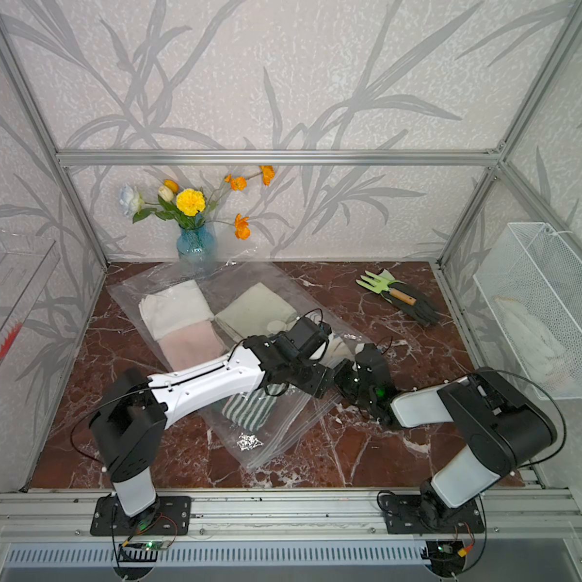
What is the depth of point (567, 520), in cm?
74.6
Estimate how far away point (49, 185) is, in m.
0.971
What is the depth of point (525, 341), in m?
0.771
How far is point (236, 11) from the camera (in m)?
0.741
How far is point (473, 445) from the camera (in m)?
0.495
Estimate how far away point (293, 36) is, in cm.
77.5
